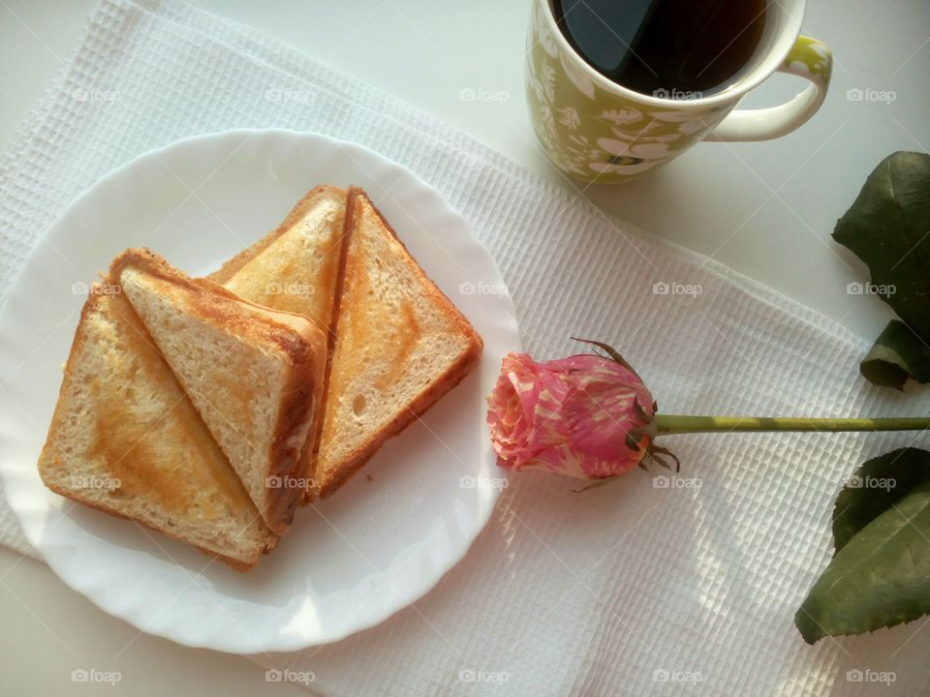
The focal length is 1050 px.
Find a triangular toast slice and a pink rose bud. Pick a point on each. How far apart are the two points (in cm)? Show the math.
Triangular toast slice: at (297, 272), depth ≈ 46.2 cm
Pink rose bud: at (571, 415), depth ≈ 43.1 cm
Difference across the image ≈ 13.2 cm
Depth difference = 46.2 - 43.1 = 3.1 cm
Straight-line distance = sqrt(difference across the image^2 + depth difference^2) = sqrt(13.2^2 + 3.1^2) = 13.6 cm
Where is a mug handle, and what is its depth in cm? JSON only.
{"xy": [787, 112], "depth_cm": 42.7}
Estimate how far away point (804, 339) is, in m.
0.493
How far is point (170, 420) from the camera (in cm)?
45.3
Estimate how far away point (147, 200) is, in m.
0.473
